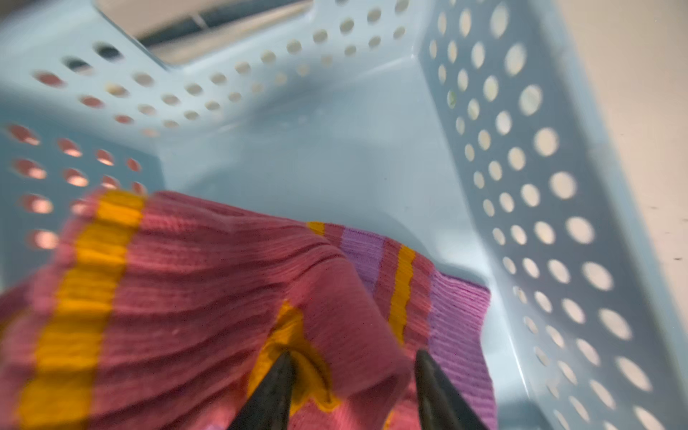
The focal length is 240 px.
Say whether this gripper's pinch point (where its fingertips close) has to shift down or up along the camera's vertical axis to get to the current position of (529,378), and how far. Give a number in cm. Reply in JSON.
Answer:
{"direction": "down", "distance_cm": 3.4}

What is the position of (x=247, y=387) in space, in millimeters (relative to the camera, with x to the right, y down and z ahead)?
(-36, 56, 88)

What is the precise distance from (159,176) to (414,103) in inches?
6.85

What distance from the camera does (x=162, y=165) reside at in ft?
0.54

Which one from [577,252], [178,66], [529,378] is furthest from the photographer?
[529,378]

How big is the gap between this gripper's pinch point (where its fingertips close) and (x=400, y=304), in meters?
0.04

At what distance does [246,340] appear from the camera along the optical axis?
0.294 ft

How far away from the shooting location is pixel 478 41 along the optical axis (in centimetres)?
10.8

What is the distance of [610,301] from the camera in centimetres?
8.2

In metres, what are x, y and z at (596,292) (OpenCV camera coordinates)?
(0.090, 0.023, 0.086)

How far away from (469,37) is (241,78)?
0.12m

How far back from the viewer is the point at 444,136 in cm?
15.4

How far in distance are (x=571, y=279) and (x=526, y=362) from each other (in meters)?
0.07

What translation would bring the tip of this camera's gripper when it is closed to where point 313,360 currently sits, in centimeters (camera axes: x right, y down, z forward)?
(-1.3, -0.3, -0.6)

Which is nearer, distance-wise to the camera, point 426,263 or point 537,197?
point 537,197

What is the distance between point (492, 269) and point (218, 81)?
0.617 ft

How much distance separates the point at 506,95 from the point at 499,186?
4.0 centimetres

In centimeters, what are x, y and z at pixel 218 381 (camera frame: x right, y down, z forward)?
(-4.4, 5.0, 8.2)

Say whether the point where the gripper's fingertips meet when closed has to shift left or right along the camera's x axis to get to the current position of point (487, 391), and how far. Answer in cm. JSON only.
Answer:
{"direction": "right", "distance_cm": 6.7}

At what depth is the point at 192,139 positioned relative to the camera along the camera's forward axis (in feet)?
0.54

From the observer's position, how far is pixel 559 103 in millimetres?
81

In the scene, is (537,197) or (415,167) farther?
(415,167)

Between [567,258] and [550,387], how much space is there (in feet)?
0.26

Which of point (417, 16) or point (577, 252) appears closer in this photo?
point (577, 252)

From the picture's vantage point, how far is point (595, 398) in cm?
9.9

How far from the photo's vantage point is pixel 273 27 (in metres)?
0.11

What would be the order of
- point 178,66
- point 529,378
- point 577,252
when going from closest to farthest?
point 577,252 < point 178,66 < point 529,378
